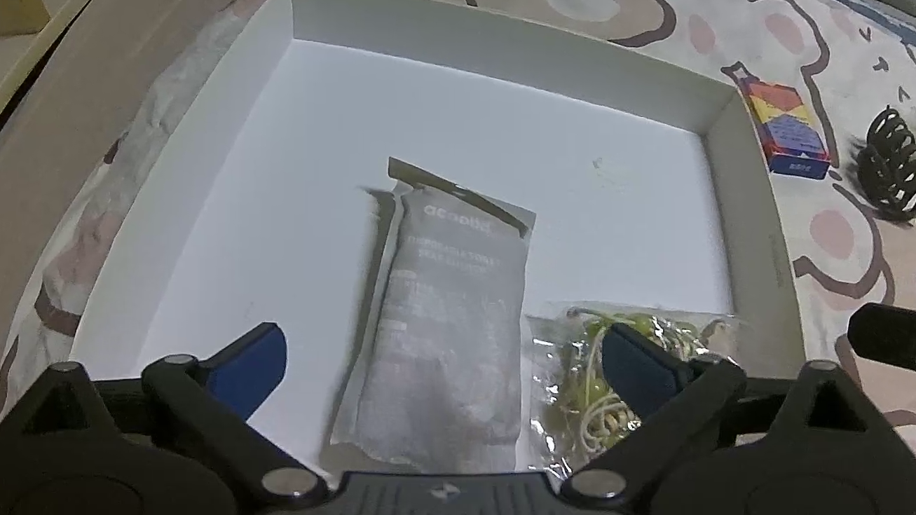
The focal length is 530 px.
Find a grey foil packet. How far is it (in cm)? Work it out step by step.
Pixel: (446, 321)
Opposite edges: (364, 309), (520, 344)
Apparent size = √((520 - 364)² + (344 - 309)²) = 160 px
Real size ≈ 7.0 cm
Distance from the camera = focal length · real size / apparent size = 530 · 7.0 / 160 = 23.2 cm
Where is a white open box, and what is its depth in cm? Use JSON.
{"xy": [509, 47], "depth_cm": 32.5}
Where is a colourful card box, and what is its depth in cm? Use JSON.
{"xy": [789, 132], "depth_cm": 33.9}
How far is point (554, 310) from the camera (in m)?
0.253
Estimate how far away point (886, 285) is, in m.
0.279
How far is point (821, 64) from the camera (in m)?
0.398
